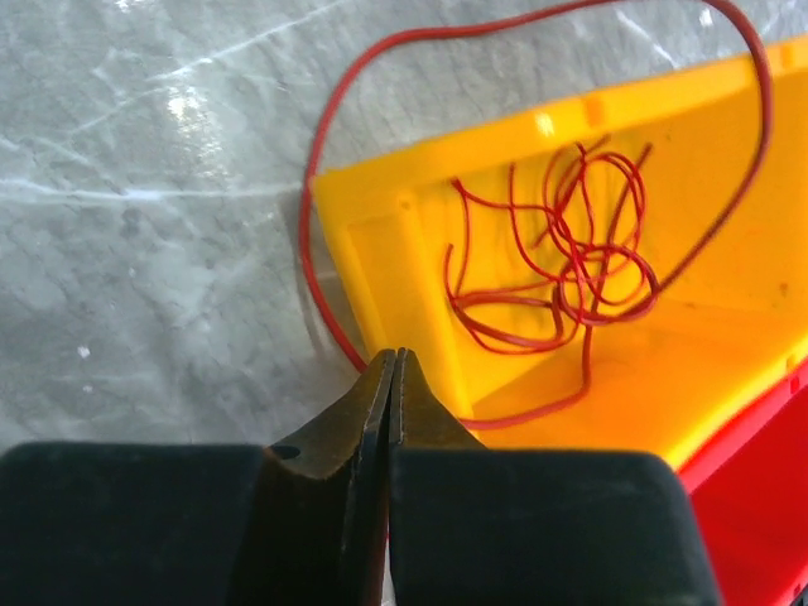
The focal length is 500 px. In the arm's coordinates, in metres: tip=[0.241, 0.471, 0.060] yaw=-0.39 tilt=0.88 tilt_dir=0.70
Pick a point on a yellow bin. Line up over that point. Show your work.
Yellow bin: pixel (677, 371)
Where the gripper would land: (353, 341)
Offset right in the picture ≈ 0.120 m
Offset up in the picture ≈ -0.016 m
Picture right, in the arm's axes = (cos(yaw), sin(yaw)) = (cos(-0.39), sin(-0.39)) = (0.925, -0.380)
Picture up, in the arm's axes = (-sin(yaw), cos(yaw)) = (0.380, 0.925)
Move = offset right × picture right + offset up × picture up = 0.120 × (0.925, -0.380) + (-0.016) × (0.380, 0.925) = (0.105, -0.060) m
Goal = tip + move = (0.241, 0.471) + (0.105, -0.060) = (0.346, 0.411) m
Length of the move = √(0.105² + (-0.060)²) = 0.121 m
Lined up to begin with (within 0.02 m)? 0.121 ≥ 0.02, so no
